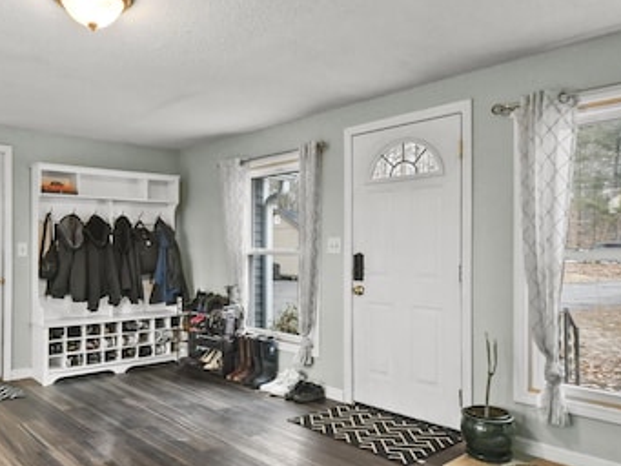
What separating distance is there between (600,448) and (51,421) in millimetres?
3447

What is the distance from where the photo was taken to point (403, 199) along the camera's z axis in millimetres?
4083

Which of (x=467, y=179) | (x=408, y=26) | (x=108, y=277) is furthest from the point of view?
(x=108, y=277)

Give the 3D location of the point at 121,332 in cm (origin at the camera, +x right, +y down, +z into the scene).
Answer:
(-196, 103, 502)

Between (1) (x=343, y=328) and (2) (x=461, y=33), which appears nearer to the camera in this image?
(2) (x=461, y=33)

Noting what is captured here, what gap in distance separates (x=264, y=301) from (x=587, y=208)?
2.91 metres

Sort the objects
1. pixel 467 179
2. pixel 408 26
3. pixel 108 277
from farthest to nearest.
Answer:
pixel 108 277 > pixel 467 179 > pixel 408 26

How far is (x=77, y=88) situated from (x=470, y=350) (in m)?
3.32

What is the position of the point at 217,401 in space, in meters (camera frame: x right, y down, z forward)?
(-0.79, 1.40, 4.17)

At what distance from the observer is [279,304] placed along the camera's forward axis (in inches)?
205

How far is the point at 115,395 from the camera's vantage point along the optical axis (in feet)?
13.6

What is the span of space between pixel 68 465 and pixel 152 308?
8.85 ft

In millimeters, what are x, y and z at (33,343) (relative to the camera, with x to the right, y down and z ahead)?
(-2674, 1068, 4534)

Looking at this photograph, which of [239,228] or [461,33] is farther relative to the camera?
[239,228]

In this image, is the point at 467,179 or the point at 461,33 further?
the point at 467,179

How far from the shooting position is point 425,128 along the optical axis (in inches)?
156

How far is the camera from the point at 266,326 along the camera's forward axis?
523 centimetres

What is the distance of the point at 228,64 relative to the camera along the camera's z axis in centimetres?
333

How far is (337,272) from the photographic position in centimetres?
446

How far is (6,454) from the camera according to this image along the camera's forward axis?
9.19 ft

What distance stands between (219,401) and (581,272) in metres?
2.70

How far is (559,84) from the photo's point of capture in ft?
11.2

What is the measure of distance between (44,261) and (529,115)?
416cm
